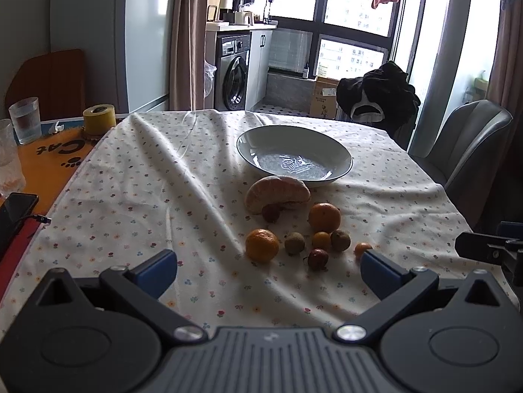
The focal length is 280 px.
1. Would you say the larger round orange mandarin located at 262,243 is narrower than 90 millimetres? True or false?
true
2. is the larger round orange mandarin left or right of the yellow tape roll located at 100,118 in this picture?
right
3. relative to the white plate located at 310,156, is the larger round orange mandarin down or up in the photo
down
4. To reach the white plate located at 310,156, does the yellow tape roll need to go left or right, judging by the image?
right
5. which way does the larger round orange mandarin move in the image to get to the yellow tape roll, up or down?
up
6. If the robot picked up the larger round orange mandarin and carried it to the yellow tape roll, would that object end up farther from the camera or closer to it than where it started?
farther
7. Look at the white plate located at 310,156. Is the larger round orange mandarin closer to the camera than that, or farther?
closer
